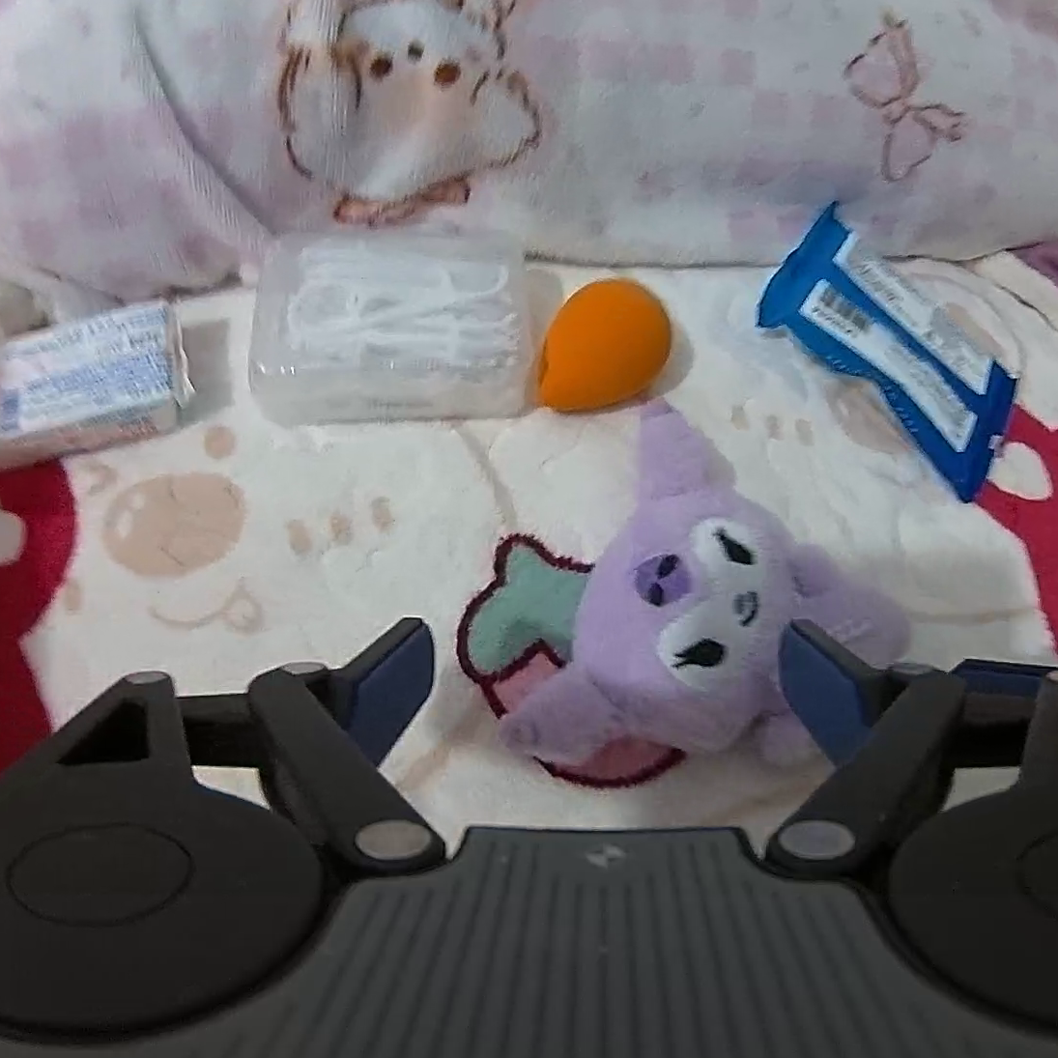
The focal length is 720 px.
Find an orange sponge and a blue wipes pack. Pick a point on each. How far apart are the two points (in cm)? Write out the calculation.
Orange sponge: at (603, 346), depth ≈ 23.3 cm
Blue wipes pack: at (893, 341), depth ≈ 27.8 cm
Difference across the image ≈ 12.0 cm
Depth difference = 27.8 − 23.3 = 4.5 cm
Total distance = √(difference across the image² + depth difference²) = √(12.0² + 4.5²) = 12.8 cm
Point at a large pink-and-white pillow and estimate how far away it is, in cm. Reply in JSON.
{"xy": [545, 61], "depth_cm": 22.7}
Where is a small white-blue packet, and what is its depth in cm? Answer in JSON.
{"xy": [81, 385], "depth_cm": 18.8}
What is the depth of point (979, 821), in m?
0.057
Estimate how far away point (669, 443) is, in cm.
21.1
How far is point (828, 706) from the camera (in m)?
0.119
